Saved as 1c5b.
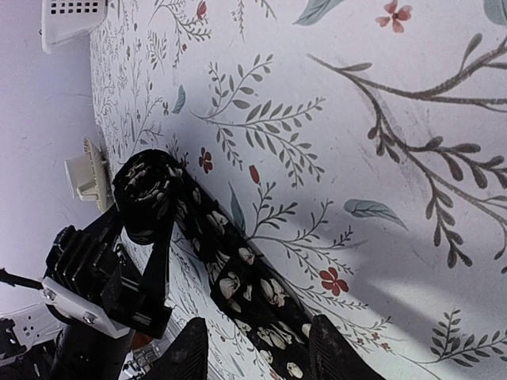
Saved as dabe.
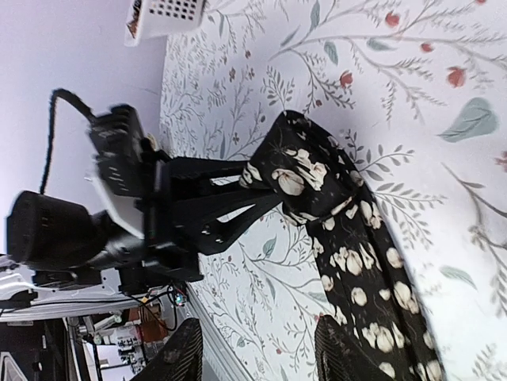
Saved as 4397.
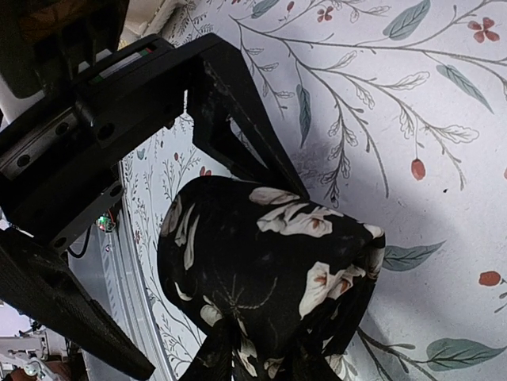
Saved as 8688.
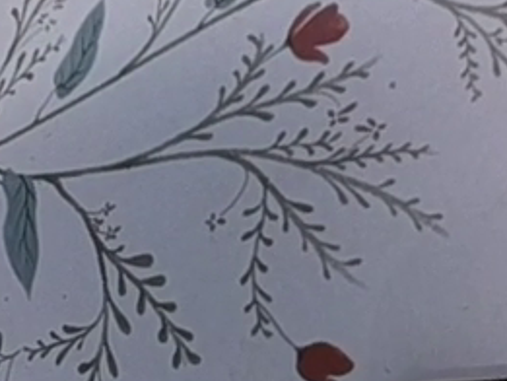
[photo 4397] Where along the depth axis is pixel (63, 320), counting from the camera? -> approximately 63 millimeters
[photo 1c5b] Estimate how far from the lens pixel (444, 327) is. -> approximately 69 millimeters
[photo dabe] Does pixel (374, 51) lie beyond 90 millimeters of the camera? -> yes
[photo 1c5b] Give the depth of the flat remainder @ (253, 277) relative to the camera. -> approximately 147 millimeters
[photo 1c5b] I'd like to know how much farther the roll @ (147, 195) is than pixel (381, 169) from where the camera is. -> approximately 112 millimeters
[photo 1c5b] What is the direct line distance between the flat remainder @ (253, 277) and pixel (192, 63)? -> approximately 133 millimeters
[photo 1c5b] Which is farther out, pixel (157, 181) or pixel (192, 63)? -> pixel (157, 181)
